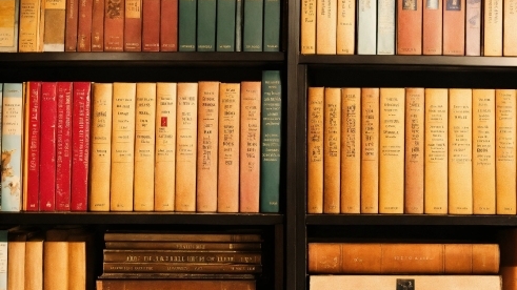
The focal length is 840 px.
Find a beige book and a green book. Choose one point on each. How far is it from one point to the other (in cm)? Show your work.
Beige book: pixel (207, 146), depth: about 141.4 cm
Green book: pixel (270, 141), depth: about 141.3 cm
Offset across the image: about 10.5 cm
Depth offset = 141.4 - 141.3 = 0.1 cm
Distance = sqrt(offset across the image^2 + depth offset^2) = sqrt(10.5^2 + 0.1^2) = 10.5 cm
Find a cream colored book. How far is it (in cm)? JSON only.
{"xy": [185, 147], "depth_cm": 141.5}
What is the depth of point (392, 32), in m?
1.406
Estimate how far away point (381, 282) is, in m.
1.418
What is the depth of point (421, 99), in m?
1.413
